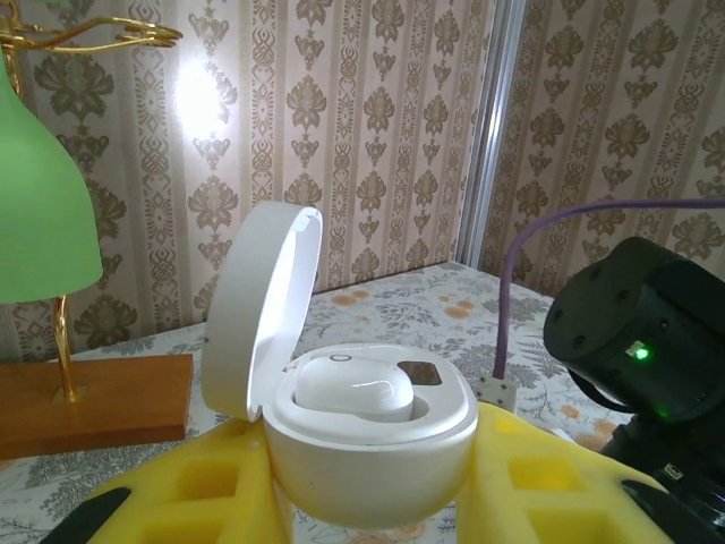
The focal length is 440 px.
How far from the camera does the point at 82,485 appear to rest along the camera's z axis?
0.340 metres

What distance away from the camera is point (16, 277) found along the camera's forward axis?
0.822ft

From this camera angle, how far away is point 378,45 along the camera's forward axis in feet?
2.227

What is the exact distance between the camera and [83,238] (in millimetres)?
277

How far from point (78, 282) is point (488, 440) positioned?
11.37 inches

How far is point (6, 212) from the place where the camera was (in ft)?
0.787

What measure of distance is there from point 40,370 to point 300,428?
49.8 centimetres

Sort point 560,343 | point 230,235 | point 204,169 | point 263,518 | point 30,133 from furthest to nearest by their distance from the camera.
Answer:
point 230,235, point 204,169, point 30,133, point 560,343, point 263,518

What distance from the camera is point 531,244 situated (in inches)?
34.75

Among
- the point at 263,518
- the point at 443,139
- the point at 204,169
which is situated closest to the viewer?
the point at 263,518

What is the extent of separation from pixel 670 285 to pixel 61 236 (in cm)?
32.1

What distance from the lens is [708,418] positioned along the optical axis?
0.652 ft

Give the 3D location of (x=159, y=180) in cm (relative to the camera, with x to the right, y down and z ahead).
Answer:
(-25.0, -11.1, 52.9)

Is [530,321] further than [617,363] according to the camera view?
Yes

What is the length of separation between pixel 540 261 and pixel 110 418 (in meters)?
0.766

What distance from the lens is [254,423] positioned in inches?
3.02

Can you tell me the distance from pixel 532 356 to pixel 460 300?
0.602ft

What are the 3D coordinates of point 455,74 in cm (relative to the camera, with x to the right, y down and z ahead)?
(16.6, -36.7, 81.2)

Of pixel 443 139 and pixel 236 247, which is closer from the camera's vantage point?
pixel 236 247

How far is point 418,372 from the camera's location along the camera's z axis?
0.298 feet

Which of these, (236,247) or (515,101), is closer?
(236,247)

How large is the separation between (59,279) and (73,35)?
0.161 metres

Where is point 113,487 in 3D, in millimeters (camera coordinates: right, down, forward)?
(-36, 30, 62)
